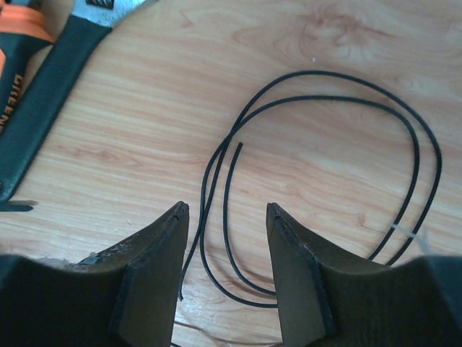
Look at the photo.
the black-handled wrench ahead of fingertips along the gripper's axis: 8.5 centimetres
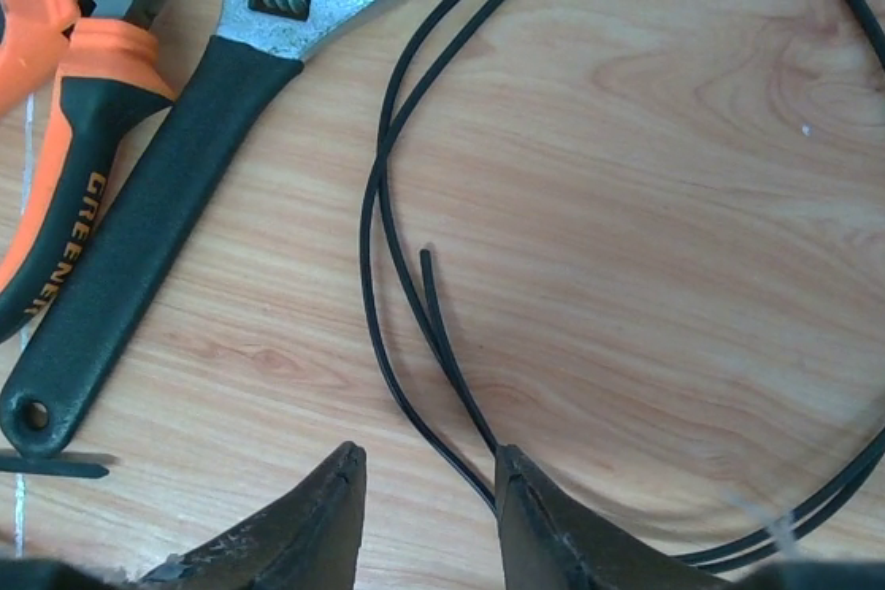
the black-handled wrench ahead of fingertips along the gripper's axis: 7.6 centimetres
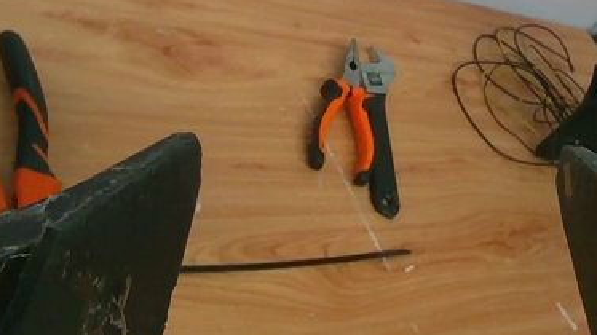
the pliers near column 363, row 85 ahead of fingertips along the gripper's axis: 28.3 centimetres
